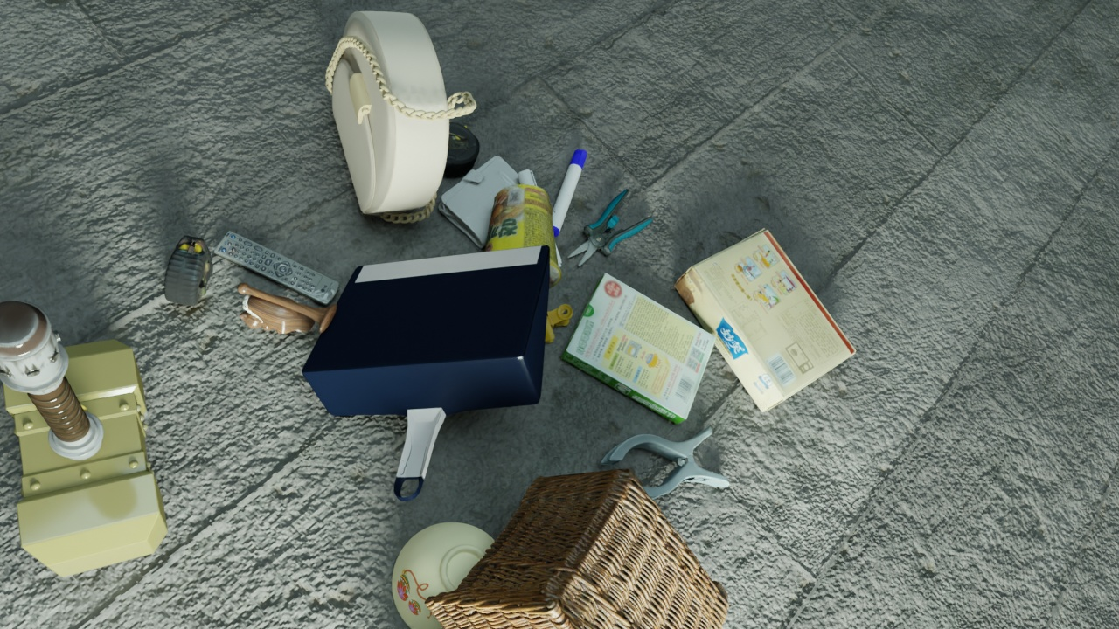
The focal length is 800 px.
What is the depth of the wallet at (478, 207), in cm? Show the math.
Opposite edges: (511, 167), (457, 228)
Actual span parallel to the image plane ≈ 10.4 cm
Apparent span = √((511 − 457)² + (228 − 167)²) = 81 px
Depth = focal length × actual span / apparent span = 800 × 10.4 / 81 = 102.7 cm
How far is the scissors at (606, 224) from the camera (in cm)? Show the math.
Opposite edges: (567, 257), (652, 217)
Actual span parallel to the image plane ≈ 12.5 cm
Apparent span = √((652 − 567)² + (257 − 217)²) = 94 px
Depth = focal length × actual span / apparent span = 800 × 12.5 / 94 = 106.4 cm
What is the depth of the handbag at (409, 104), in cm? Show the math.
Opposite edges: (355, 11), (416, 222)
Actual span parallel to the image plane ≈ 25.0 cm
Apparent span = √((416 − 355)² + (222 − 11)²) = 220 px
Depth = focal length × actual span / apparent span = 800 × 25.0 / 220 = 90.9 cm
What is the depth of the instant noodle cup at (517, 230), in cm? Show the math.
Opposite edges: (504, 188), (553, 285)
Actual span parallel to the image plane ≈ 13.0 cm
Apparent span = √((553 − 504)² + (285 − 188)²) = 109 px
Depth = focal length × actual span / apparent span = 800 × 13.0 / 109 = 95.4 cm
